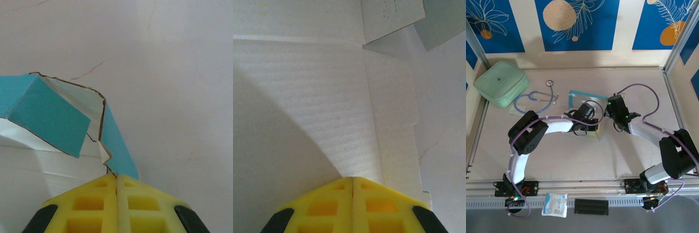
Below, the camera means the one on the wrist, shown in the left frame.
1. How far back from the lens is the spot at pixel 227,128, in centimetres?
Roughly 18.2 cm.
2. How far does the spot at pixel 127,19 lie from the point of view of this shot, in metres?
Roughly 0.257 m.
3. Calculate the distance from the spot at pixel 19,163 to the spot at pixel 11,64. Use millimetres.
Roughly 150 mm.
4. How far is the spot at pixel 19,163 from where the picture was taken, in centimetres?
Roughly 22.0 cm.
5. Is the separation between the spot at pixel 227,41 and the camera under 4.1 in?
No.
